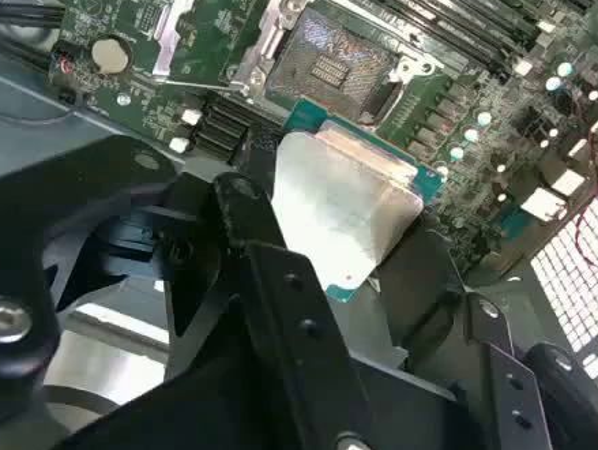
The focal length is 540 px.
Between the surface at x=401, y=207 and the surface at x=134, y=94, how much farther out is the latter? Round it. Write numbers in words.
eighteen centimetres
Between the surface at x=387, y=190 and the surface at x=571, y=44, how much farther out is the latter? Round it. Write numbers in words.
fifteen centimetres
How far away does the surface at x=570, y=77 sit from the point where this was shot? Round it. Write numbers in words.
thirty centimetres
Tell me how far it is between the surface at x=571, y=44 and the surface at x=387, y=190. Round it. Write numbers in words.
twenty-two centimetres
Estimate the distance between the camera and the surface at x=570, y=70. Round it. Write numbers in words.
thirty centimetres
Tell me the distance from the camera to the surface at x=51, y=6. Round it. Write numbers in words.
thirty centimetres
distance from the surface at x=570, y=77 to the surface at x=134, y=94? Round it. Write numbers in words.
twenty-five centimetres
